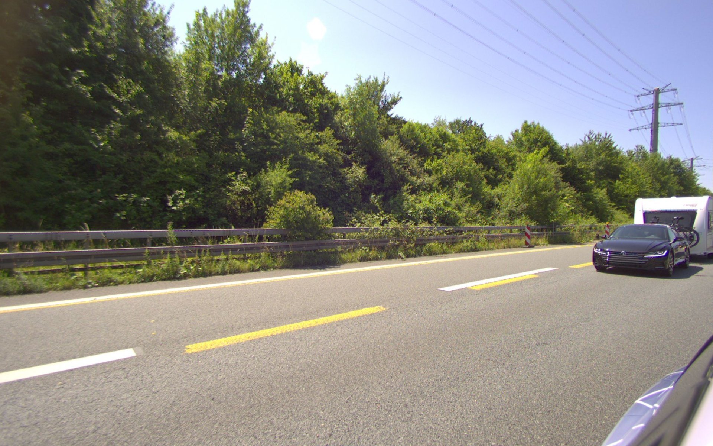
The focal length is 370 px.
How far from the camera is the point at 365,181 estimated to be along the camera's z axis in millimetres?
18890

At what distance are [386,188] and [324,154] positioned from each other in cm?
397

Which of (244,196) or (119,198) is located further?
(244,196)

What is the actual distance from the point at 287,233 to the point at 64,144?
737cm

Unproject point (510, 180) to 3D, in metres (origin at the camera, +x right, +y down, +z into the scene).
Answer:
(13.84, -3.24, 32.19)

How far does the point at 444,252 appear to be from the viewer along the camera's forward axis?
652 inches

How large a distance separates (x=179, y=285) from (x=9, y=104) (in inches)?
309

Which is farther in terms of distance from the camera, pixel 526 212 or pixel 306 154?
pixel 526 212

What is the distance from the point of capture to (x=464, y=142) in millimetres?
29259

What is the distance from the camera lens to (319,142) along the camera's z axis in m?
19.4

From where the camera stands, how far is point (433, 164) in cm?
2387

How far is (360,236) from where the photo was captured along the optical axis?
46.2 feet

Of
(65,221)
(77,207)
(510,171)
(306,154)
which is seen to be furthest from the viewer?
(510,171)

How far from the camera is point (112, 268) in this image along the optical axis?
8964mm

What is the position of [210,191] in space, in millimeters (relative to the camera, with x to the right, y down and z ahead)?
(-5821, -1093, 15187)

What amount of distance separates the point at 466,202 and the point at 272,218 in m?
13.7

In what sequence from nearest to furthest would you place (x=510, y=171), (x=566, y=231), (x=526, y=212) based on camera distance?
1. (x=566, y=231)
2. (x=526, y=212)
3. (x=510, y=171)

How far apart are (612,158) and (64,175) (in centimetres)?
6668

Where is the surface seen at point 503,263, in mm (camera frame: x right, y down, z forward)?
(5174, 1477, 12574)

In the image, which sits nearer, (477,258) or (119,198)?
(119,198)

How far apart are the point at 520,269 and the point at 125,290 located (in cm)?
1040

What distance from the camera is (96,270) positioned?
28.7ft

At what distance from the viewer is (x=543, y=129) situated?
44.2 metres
